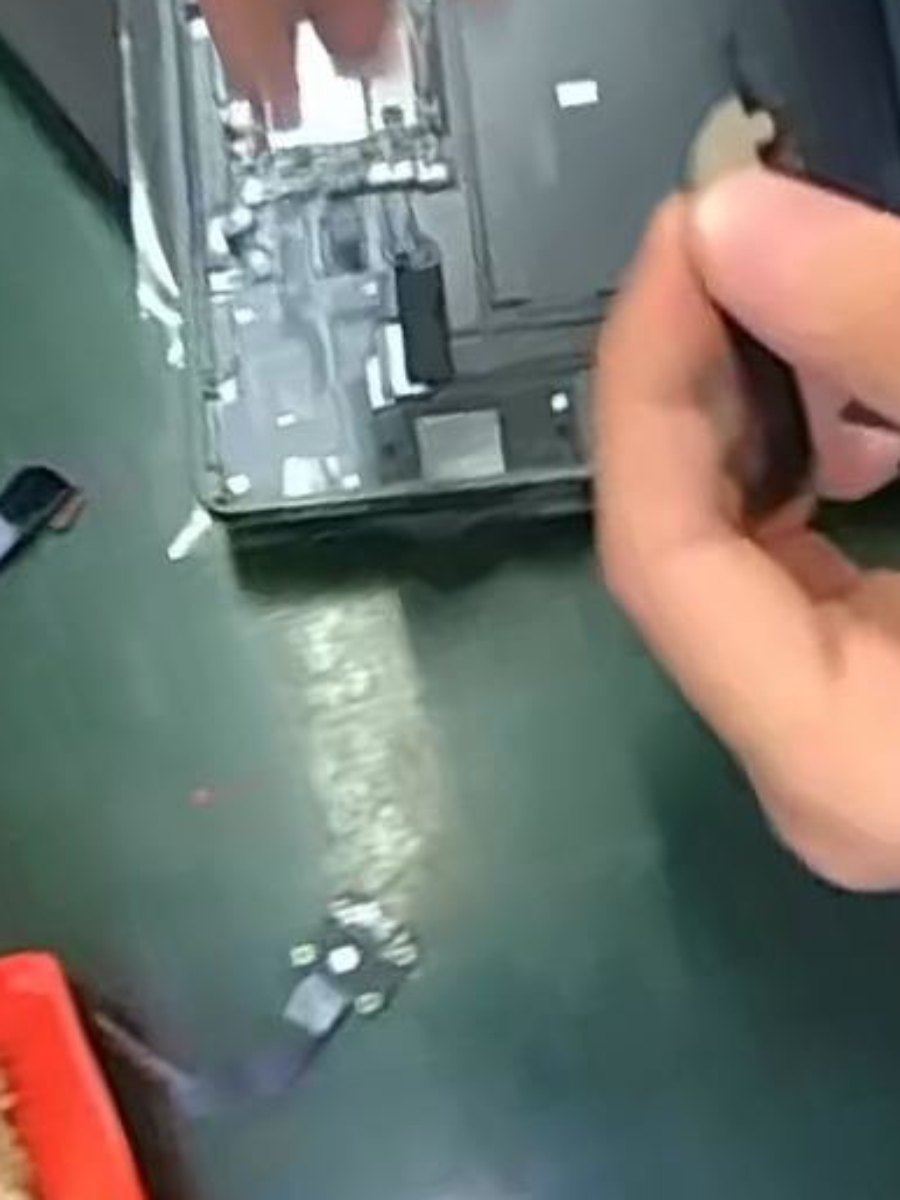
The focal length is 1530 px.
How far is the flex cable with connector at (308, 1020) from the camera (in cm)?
31.1
